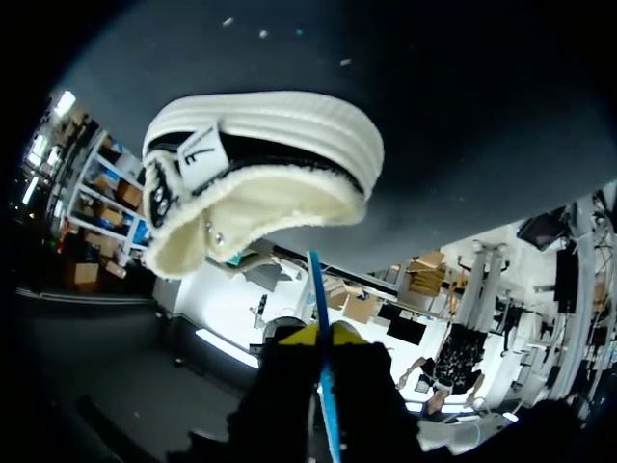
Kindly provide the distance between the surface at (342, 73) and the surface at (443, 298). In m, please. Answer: Just about 3.926 metres.
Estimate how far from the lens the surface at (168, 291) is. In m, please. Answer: It's about 3.316 metres away.
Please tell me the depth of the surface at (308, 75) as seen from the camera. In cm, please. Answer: Maybe 7.4 centimetres.
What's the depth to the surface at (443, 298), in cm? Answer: The depth is 312.9 centimetres.
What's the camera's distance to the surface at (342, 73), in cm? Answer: Its depth is about 6.8 centimetres.
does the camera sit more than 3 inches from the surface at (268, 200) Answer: yes
